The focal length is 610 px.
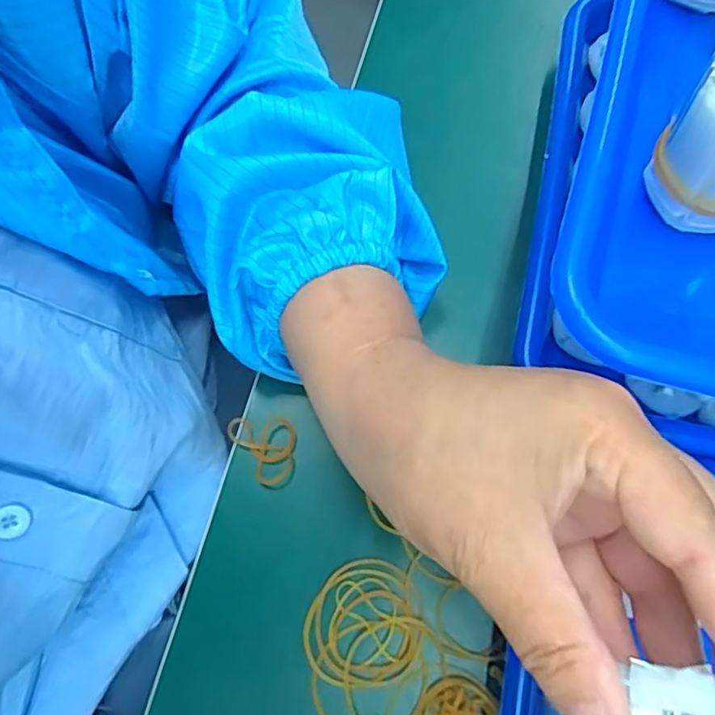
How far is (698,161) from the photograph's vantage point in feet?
0.62

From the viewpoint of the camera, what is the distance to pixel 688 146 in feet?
0.62

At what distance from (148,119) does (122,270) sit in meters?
0.06

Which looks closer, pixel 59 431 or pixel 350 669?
pixel 59 431

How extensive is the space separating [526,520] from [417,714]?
0.14m

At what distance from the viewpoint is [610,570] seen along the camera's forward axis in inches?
7.81

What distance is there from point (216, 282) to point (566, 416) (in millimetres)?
151

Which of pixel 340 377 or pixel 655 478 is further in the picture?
pixel 340 377

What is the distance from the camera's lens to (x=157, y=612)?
27.6cm

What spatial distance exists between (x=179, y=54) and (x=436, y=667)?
0.895 feet

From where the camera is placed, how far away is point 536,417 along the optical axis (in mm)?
168

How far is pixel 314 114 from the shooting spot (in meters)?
0.24

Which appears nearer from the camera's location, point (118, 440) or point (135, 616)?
point (118, 440)

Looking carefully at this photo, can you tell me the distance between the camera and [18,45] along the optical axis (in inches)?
7.43

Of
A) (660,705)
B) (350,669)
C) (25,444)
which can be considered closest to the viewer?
(660,705)

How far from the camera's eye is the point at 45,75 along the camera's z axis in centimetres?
20.0

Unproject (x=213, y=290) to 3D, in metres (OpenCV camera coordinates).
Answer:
(-0.061, -0.029, 0.255)

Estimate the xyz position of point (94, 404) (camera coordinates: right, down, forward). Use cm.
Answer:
(-9.2, 1.5, 21.4)

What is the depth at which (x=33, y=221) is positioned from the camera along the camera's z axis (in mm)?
200

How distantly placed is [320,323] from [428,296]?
7.8 cm

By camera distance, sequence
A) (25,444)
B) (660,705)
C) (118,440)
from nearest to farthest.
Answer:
1. (660,705)
2. (25,444)
3. (118,440)

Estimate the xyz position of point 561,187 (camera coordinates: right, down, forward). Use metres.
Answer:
(0.110, -0.093, 0.324)

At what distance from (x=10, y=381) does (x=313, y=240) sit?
11.1cm
